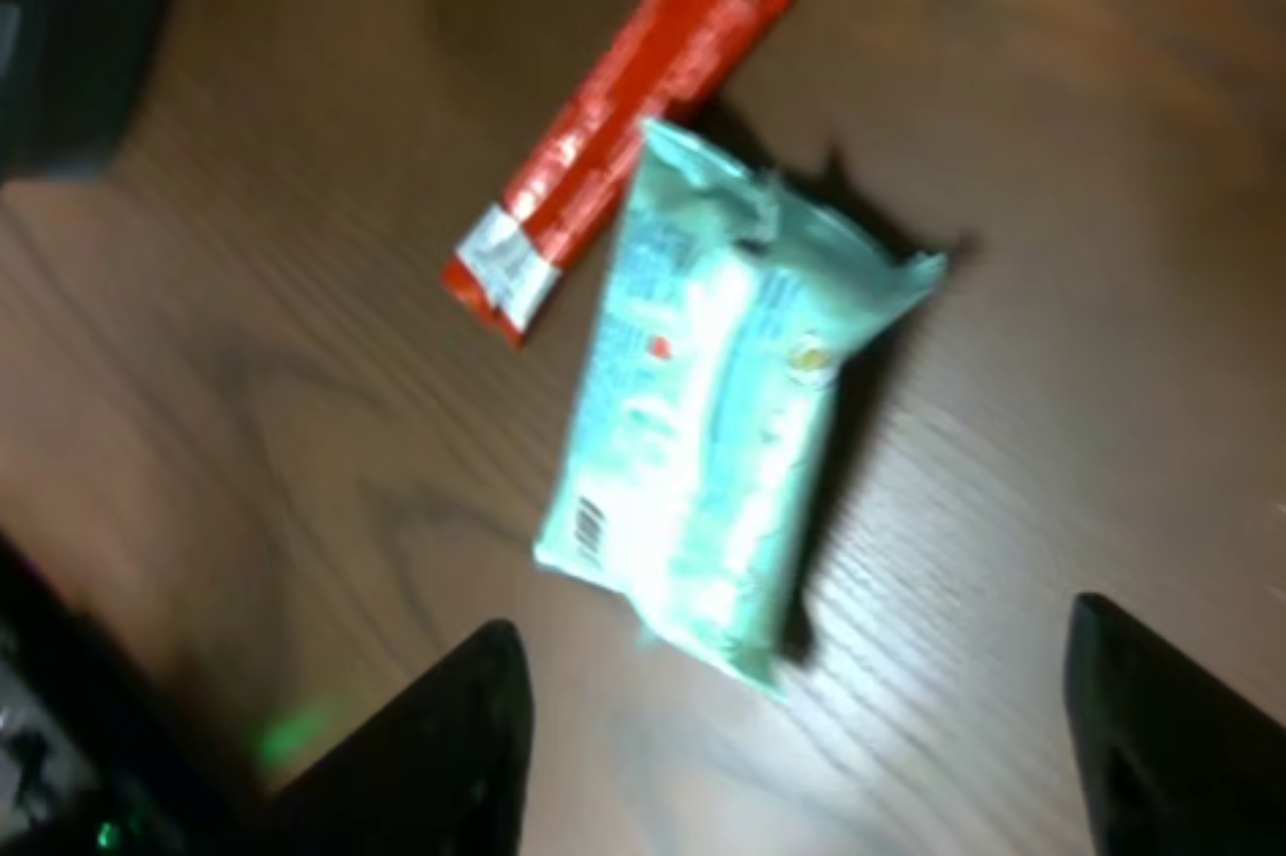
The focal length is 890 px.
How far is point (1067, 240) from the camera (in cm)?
19.5
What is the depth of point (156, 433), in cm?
34.7
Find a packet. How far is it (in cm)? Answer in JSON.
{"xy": [751, 289], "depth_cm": 19.3}
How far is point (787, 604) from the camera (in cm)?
23.6
